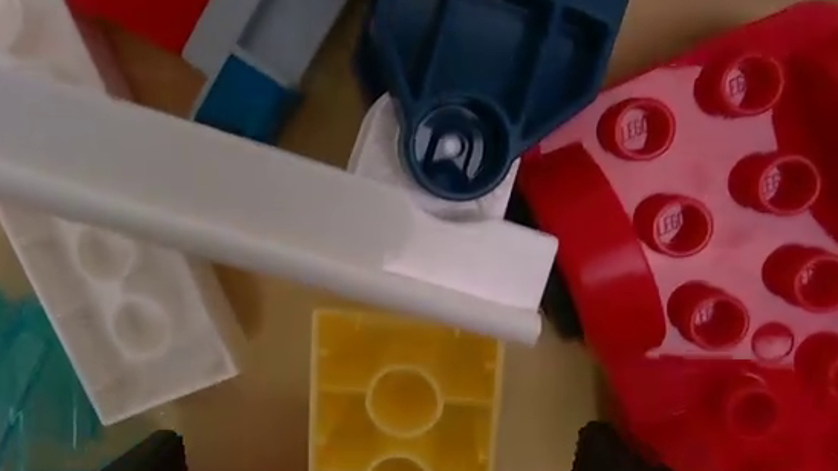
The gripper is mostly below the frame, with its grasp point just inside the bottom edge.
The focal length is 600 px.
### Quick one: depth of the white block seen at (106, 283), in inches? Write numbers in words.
four inches

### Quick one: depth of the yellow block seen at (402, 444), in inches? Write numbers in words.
four inches

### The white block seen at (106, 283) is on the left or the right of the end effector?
left

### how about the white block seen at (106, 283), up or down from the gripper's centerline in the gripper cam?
up

